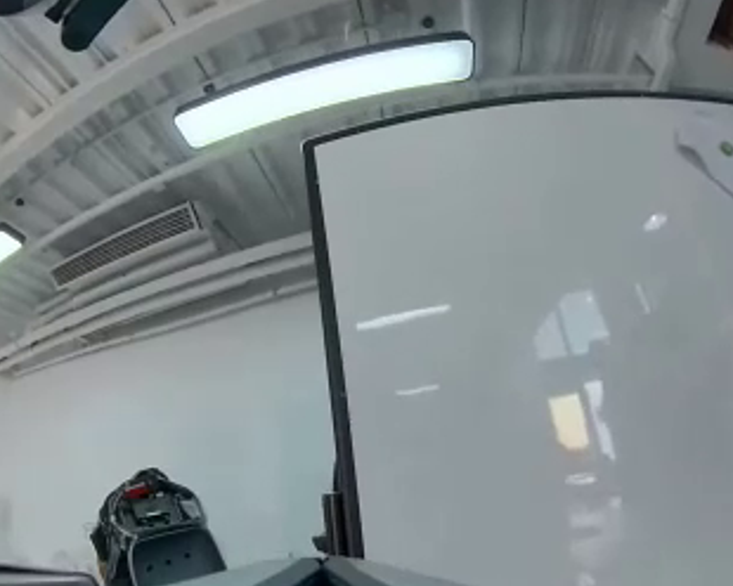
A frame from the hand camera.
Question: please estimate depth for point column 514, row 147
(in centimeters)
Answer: Around 57.4 cm

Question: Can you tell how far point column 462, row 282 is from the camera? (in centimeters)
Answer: Around 47.4 cm

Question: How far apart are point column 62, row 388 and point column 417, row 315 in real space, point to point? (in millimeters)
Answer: Around 4174 mm

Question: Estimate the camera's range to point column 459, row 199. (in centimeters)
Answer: Around 53.8 cm

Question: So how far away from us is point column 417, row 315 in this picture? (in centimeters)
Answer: Around 46.1 cm

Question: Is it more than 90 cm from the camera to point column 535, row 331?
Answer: No

